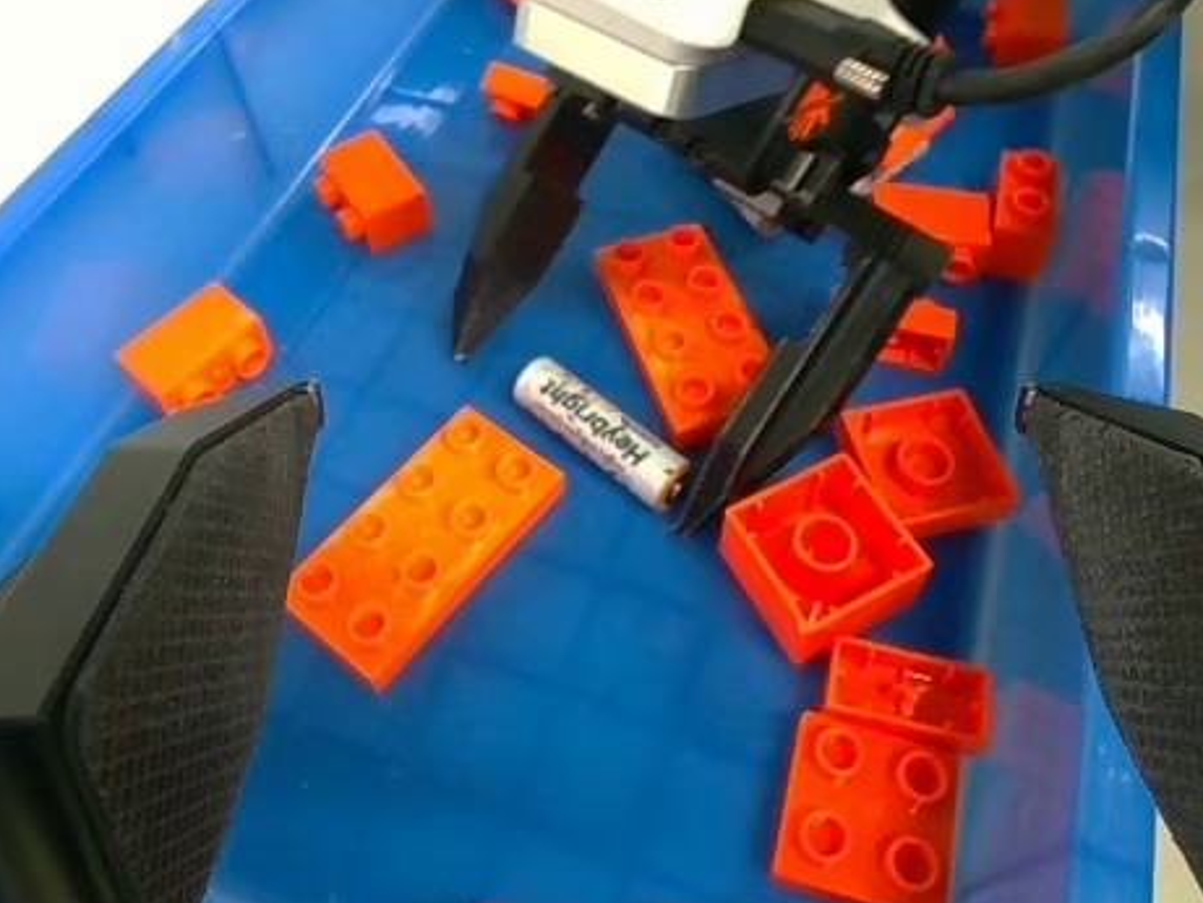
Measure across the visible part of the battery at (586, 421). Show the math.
Real size ≈ 4.8 cm
Edge pixels: (520, 371), (677, 489)
Size in the image = √((677 - 520)² + (489 - 371)²) = 196 px
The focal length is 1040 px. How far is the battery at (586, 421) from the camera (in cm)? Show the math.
Distance = focal length · real size / size in the image = 1040 · 4.8 / 196 = 25.5 cm
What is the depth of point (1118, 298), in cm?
19.3
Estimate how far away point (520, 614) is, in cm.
22.3
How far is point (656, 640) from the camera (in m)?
0.217
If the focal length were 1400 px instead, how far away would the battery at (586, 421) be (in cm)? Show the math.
Distance = focal length · real size / size in the image = 1400 · 4.8 / 196 = 34.3 cm
